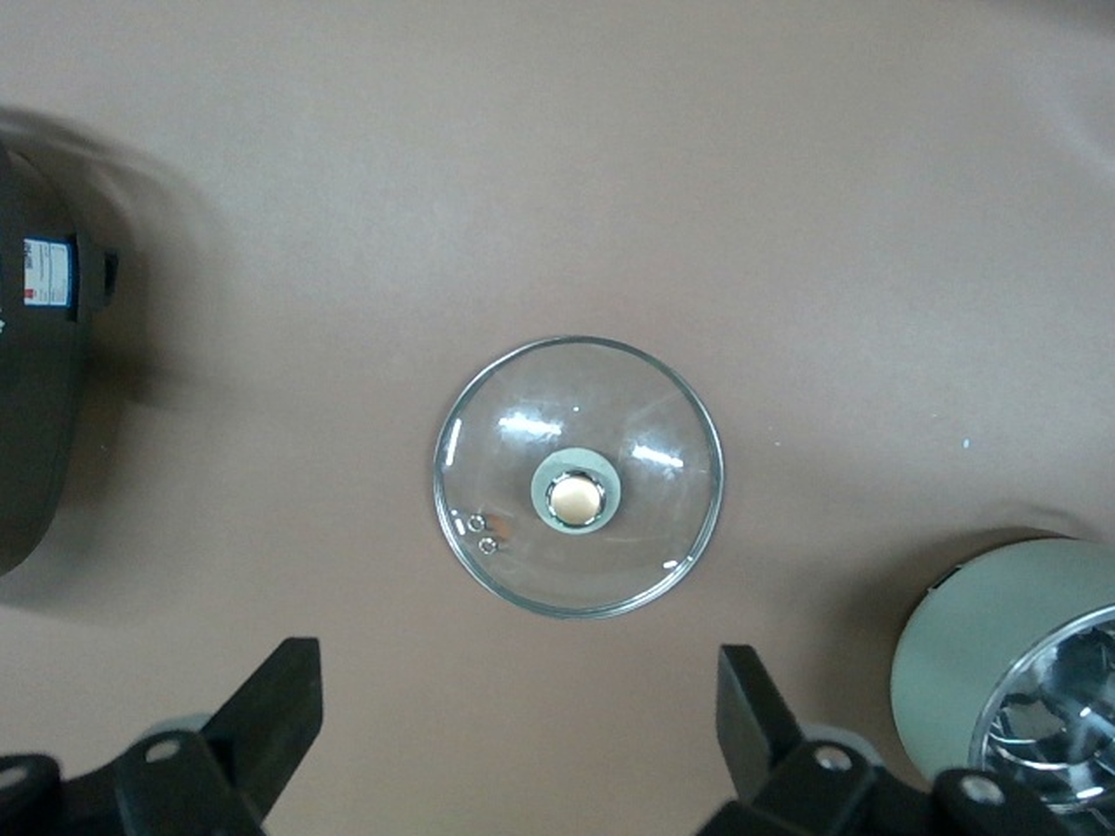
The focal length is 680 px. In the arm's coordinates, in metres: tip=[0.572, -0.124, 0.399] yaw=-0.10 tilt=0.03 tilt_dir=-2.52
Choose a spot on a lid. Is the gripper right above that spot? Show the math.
Lid: at (579, 469)
Spot straight below the gripper: (561, 453)
Offset right in the image ≈ 0.014 m
Offset up in the image ≈ -0.011 m
Image right, in the arm's axes = (cos(yaw), sin(yaw)) = (cos(-0.10), sin(-0.10)) = (0.995, -0.100)
Image up, in the arm's axes = (-sin(yaw), cos(yaw)) = (0.100, 0.995)
Move = offset right × image right + offset up × image up = 0.014 × (0.995, -0.100) + (-0.011) × (0.100, 0.995) = (0.013, -0.012) m
Target = tip + move = (0.572, -0.124) + (0.013, -0.012) = (0.585, -0.136) m
Length of the move = √(0.013² + (-0.012)²) = 0.018 m
Lined up (within 0.02 m)? 0.018 < 0.02, so yes
